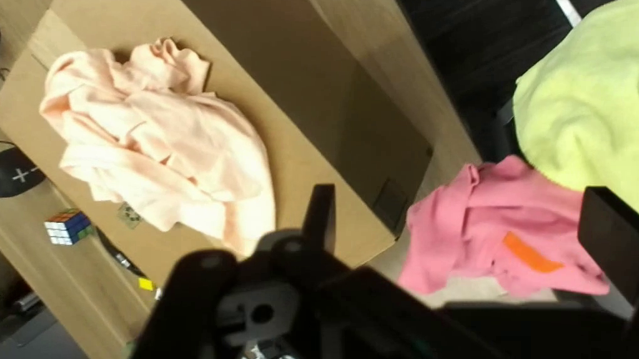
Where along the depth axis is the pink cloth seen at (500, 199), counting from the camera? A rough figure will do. 13 inches
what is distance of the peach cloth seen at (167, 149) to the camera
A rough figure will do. 18 inches
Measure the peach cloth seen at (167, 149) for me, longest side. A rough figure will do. 11 inches
